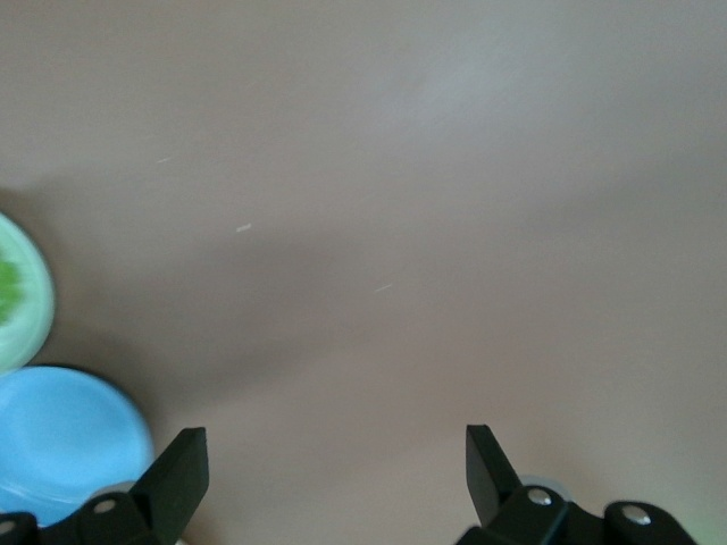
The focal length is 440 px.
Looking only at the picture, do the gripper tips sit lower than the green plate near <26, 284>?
yes
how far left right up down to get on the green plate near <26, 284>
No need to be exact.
33cm to the left, 2cm up
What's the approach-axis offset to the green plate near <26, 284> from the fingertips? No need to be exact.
roughly 28cm
